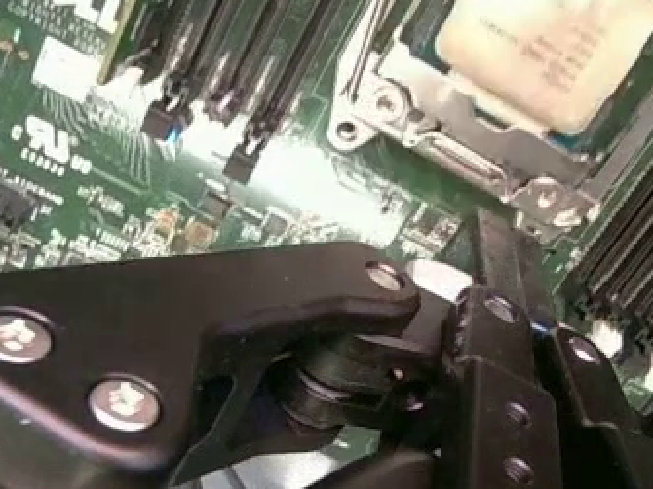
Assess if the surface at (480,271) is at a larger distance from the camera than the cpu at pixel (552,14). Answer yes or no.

no

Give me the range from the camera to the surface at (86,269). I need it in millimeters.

87

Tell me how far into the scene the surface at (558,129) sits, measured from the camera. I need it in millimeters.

188

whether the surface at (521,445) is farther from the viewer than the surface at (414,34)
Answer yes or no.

no

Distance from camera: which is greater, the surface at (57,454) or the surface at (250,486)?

surface at (250,486)

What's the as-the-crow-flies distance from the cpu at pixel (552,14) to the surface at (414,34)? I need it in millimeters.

33

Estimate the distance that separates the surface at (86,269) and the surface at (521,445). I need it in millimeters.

52

